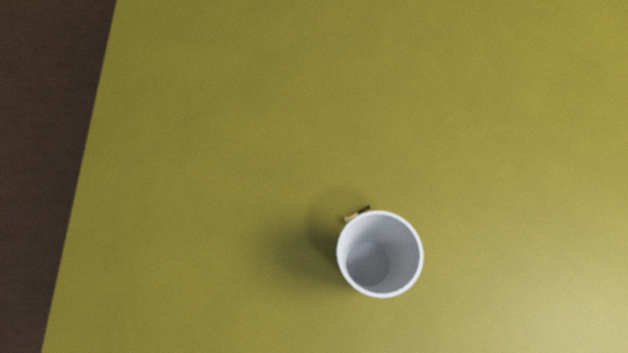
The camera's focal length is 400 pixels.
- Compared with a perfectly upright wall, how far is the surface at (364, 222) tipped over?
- 8°
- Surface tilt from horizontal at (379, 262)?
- 0°
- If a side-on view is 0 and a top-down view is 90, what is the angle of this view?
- 71°
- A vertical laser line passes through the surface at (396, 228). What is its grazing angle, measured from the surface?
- 8°
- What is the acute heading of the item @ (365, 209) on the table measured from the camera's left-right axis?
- 29°
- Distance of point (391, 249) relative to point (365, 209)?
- 5cm
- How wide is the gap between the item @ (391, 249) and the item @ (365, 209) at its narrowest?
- 2cm
